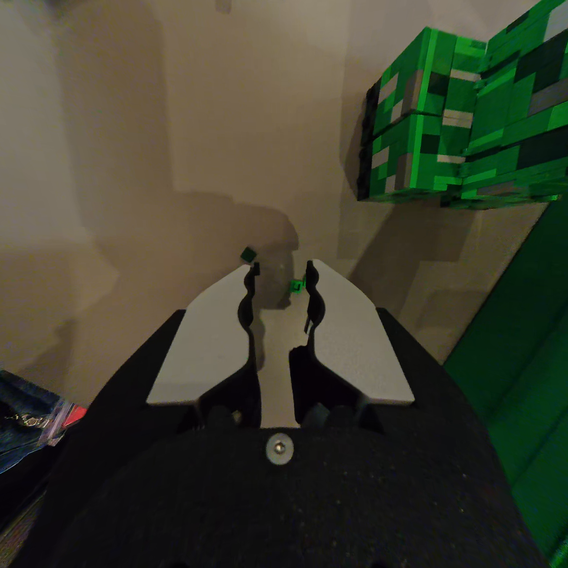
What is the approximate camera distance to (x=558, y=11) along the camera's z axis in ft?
0.276

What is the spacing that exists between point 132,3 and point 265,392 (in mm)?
241

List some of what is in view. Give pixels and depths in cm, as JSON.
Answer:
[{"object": "large green block model", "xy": [461, 123], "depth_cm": 11.5}]

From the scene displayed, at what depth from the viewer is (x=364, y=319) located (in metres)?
0.088

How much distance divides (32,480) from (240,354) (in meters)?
0.526

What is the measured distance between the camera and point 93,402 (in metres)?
0.062

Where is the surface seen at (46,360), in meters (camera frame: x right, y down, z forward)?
(-0.148, 0.048, 0.148)

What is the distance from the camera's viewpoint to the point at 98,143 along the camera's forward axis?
0.432ft

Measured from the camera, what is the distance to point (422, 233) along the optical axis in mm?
175

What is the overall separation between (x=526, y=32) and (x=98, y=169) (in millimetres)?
207

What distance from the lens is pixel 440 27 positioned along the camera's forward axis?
5.90 inches

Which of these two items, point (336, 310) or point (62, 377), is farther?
point (62, 377)

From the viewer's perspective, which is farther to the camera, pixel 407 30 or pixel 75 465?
pixel 407 30

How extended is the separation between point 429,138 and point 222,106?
0.113 meters

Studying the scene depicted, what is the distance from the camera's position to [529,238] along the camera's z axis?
18.7 centimetres

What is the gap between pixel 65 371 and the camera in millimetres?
151

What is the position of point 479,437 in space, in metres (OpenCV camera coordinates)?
(0.045, 0.036, 0.055)
